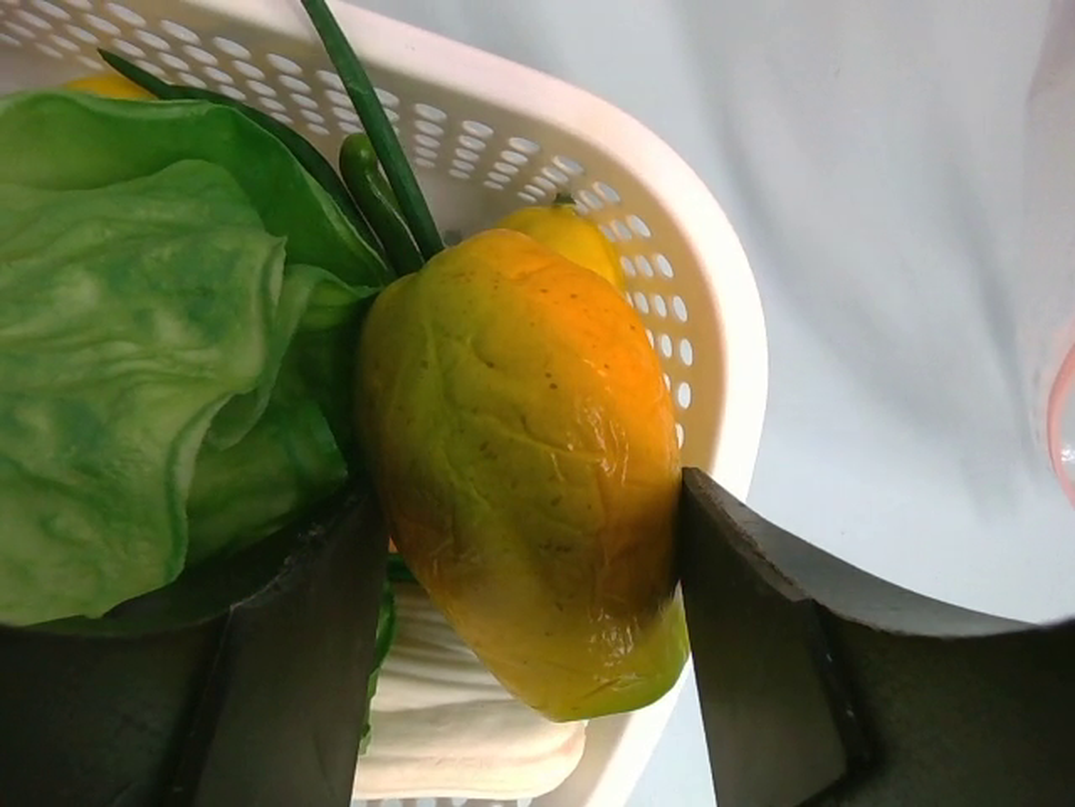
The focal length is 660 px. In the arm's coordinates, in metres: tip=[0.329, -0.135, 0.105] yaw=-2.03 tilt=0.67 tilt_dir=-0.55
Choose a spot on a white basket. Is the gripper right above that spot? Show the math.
White basket: pixel (498, 135)
Where the gripper would land: (533, 473)
Gap right in the picture ~ -0.006 m
Gap up in the picture ~ 0.075 m
Picture right, in the arm's axes = (cos(yaw), sin(yaw)) = (cos(-2.03), sin(-2.03)) = (-0.443, -0.896)
Picture up, in the arm's axes = (-sin(yaw), cos(yaw)) = (0.896, -0.443)
Move = gap right * picture right + gap up * picture up = -0.006 * (-0.443, -0.896) + 0.075 * (0.896, -0.443) = (0.070, -0.028) m
New position = tip + move = (0.329, -0.135) + (0.070, -0.028) = (0.399, -0.163) m
Length of the move = sqrt(0.070**2 + (-0.028)**2) = 0.075 m
Lined up (within 0.02 m)? 0.075 >= 0.02, so no
